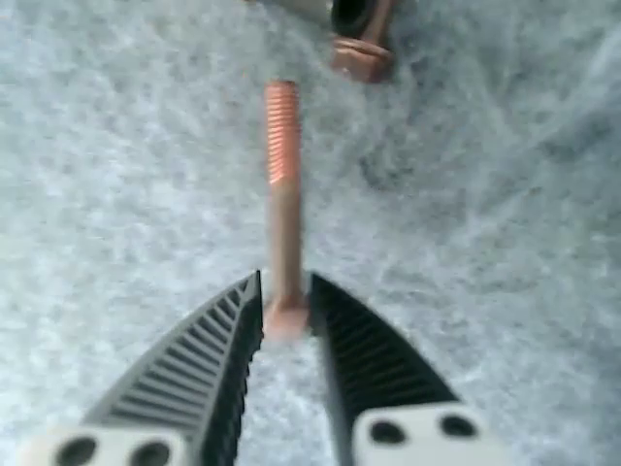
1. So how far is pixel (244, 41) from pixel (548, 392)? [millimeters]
185 mm
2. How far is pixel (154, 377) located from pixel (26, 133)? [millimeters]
177 mm
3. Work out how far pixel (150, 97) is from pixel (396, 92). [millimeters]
102 mm
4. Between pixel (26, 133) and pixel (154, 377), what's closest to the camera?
Pixel (154, 377)
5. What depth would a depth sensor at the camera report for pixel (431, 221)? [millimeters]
172 mm
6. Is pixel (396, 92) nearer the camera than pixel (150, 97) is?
Yes
